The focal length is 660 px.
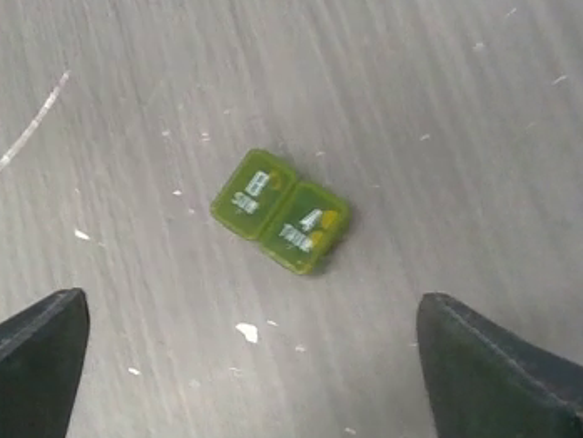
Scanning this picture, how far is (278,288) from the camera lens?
1.078 ft

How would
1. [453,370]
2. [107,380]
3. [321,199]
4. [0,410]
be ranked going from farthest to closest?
[107,380], [321,199], [453,370], [0,410]

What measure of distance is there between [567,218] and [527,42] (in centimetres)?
9.1

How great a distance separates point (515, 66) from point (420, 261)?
0.360 feet

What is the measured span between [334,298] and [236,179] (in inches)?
2.97

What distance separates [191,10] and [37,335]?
289 millimetres

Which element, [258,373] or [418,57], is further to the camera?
[418,57]

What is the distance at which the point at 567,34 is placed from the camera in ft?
1.091

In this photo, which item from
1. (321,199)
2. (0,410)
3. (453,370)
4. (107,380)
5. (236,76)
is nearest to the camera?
(0,410)

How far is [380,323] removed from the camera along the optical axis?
31.7 centimetres

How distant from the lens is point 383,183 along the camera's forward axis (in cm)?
33.1

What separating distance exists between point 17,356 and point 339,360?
22.6cm

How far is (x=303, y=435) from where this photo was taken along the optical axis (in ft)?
1.023

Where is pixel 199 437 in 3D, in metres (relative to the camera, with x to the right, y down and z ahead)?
(-0.045, 0.107, 0.319)

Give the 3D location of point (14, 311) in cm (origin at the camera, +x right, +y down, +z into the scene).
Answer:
(-15.1, 5.0, 34.9)

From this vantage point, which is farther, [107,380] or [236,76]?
[236,76]

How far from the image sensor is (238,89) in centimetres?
35.5

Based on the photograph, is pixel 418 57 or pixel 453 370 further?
pixel 418 57

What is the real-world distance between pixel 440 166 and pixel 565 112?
0.065m

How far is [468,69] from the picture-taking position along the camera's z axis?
0.337 m

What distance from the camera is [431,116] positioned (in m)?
0.335

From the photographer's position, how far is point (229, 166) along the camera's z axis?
34.7 cm

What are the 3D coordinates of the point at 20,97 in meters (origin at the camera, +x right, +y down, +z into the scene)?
(-0.158, -0.071, 0.376)
